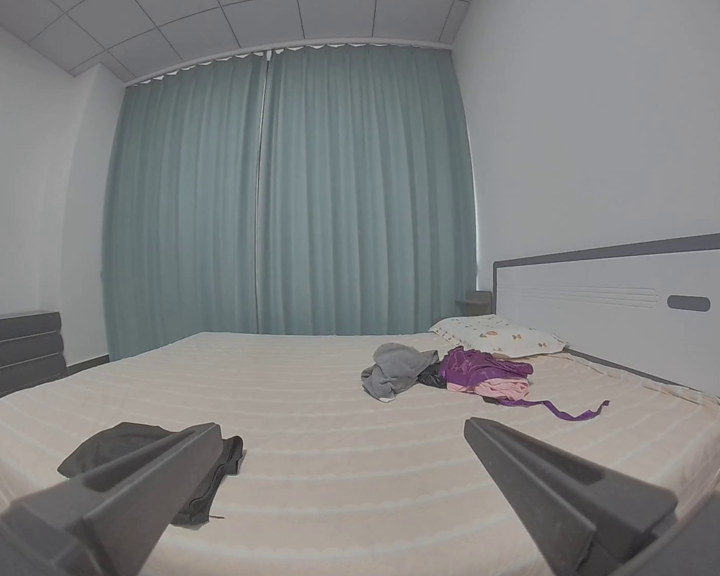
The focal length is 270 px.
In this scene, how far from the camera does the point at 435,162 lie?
1.975m

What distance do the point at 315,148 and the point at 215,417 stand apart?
196.6cm

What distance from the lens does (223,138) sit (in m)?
1.889

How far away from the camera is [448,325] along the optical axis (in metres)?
1.494

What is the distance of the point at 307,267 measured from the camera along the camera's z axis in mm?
1954

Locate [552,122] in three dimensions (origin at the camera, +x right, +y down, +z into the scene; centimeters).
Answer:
(95.0, -79.6, 102.7)

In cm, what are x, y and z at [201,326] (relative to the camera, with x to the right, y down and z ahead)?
(-126.8, 30.9, 191.4)

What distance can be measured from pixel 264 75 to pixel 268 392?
8.292ft

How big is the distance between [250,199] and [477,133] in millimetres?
1829

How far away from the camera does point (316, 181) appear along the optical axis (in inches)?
76.23

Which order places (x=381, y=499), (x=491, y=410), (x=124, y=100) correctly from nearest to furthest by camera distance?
(x=381, y=499), (x=491, y=410), (x=124, y=100)

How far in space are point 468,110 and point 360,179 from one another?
1.102 m

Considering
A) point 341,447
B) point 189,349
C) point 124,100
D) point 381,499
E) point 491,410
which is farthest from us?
point 124,100

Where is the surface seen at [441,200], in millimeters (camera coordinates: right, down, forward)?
(631, -671, 1982)

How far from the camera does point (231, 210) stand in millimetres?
1905

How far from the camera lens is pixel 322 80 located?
1922mm

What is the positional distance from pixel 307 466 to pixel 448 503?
24.6 cm

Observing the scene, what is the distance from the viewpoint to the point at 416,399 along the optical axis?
71.3 cm

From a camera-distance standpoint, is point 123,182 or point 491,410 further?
point 123,182

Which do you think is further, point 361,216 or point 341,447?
point 361,216

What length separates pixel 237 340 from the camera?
144.5cm

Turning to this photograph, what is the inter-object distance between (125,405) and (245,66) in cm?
273.4

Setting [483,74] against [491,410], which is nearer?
[491,410]
